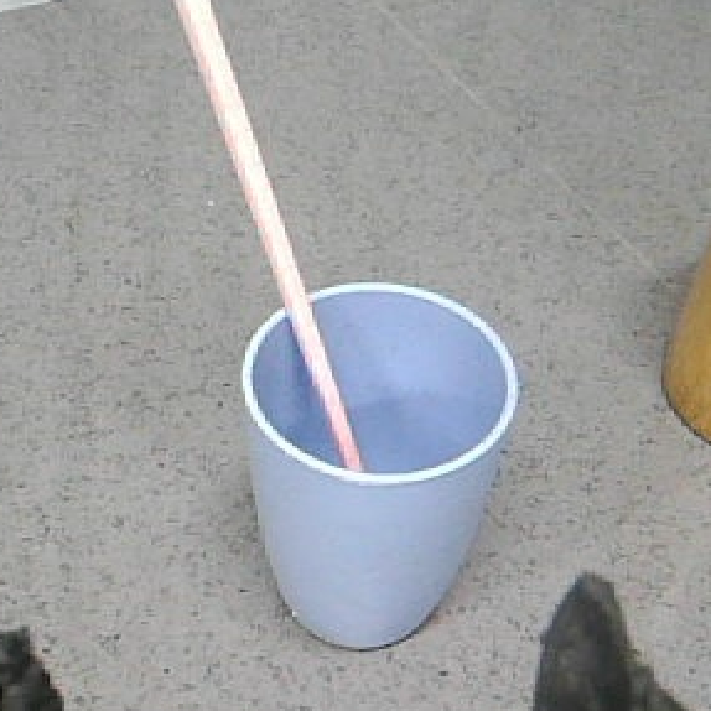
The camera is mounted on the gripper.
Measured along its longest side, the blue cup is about 5 in.
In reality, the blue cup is 3 in wide.
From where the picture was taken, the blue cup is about 14 in away.
